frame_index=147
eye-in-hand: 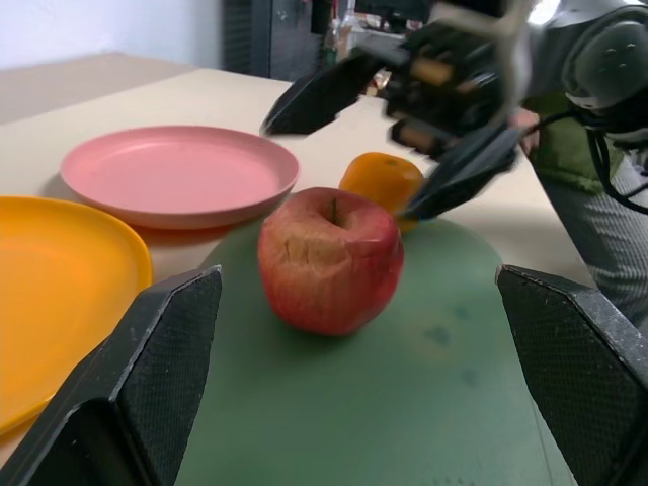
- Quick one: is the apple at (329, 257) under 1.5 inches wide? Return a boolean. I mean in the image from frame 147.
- false
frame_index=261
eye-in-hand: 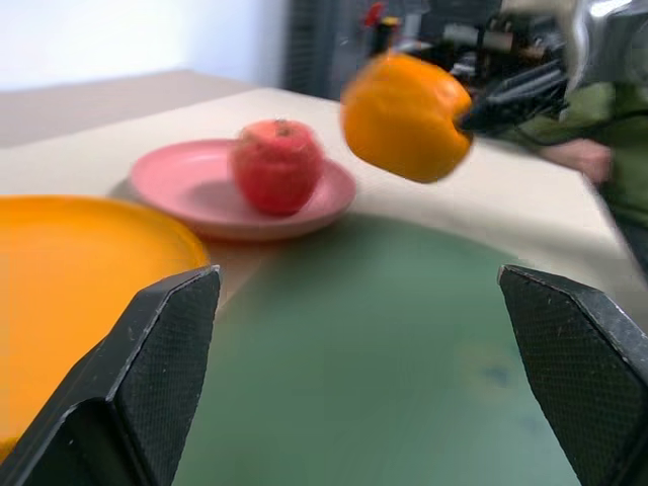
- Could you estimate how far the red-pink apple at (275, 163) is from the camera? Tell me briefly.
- Estimated at 12.0 inches.
